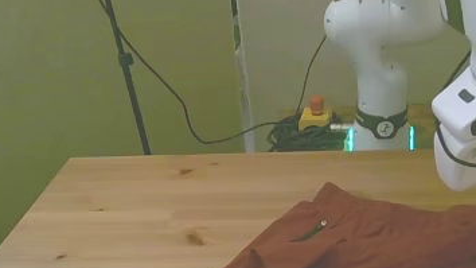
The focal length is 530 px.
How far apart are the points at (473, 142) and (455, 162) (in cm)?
2.9
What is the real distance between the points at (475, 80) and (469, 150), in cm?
7.5
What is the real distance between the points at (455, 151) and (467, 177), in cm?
5.0
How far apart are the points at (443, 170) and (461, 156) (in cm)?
3.1
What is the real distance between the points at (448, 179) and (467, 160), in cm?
2.8
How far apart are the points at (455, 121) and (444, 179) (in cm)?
8.2
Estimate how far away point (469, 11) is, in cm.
47.8
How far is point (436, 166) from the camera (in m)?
0.60
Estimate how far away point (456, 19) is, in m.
0.53
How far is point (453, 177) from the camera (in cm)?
57.2
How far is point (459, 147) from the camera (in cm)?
54.4
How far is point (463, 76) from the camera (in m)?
0.56
